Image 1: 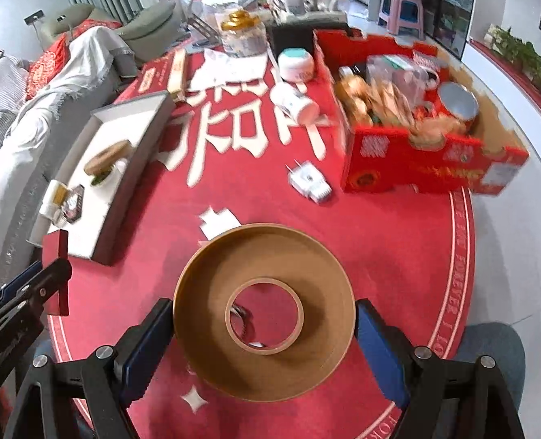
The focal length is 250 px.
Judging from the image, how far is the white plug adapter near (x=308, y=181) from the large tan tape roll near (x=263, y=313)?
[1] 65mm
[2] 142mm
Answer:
2
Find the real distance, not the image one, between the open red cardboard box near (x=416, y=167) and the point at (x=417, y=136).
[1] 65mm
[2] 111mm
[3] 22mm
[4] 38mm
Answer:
4
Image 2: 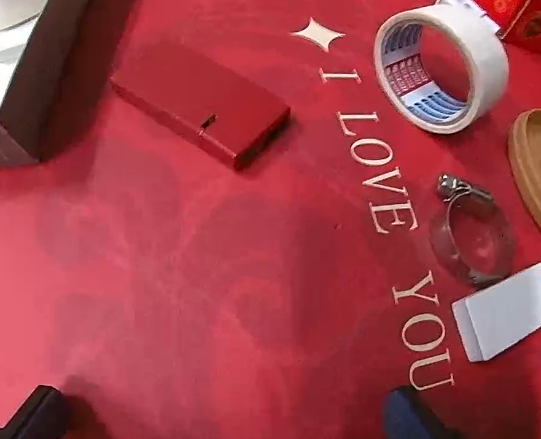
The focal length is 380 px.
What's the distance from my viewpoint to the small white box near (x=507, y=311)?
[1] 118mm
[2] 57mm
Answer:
1
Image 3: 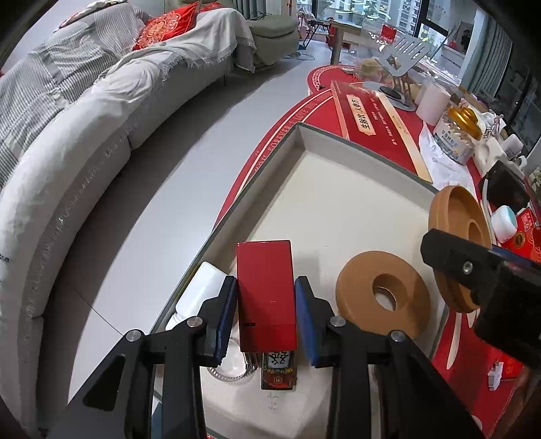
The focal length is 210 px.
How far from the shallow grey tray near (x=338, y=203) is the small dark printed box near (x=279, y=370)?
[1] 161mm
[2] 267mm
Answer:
1
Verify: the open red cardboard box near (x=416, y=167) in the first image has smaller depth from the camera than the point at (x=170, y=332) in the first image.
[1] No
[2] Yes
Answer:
1
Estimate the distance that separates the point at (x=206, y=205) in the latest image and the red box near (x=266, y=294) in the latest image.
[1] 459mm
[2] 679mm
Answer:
2
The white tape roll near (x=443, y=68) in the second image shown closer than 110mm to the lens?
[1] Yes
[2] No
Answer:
2
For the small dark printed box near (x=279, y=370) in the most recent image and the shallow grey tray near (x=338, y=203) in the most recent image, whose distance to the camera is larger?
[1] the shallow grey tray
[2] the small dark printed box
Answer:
1
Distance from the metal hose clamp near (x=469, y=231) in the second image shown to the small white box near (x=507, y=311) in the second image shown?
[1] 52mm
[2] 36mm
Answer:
2
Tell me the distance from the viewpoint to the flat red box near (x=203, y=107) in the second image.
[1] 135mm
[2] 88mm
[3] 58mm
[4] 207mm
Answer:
1
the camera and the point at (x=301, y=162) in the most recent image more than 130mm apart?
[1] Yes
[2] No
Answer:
1
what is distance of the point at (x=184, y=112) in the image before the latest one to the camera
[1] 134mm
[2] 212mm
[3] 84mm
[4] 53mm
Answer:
1
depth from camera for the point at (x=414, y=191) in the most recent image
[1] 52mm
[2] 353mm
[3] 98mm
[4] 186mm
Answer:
4
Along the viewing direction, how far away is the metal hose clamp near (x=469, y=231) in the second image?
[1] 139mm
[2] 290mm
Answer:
1
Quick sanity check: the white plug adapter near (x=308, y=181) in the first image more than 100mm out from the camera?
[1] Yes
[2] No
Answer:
1
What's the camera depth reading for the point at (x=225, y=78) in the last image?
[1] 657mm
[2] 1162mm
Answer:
2
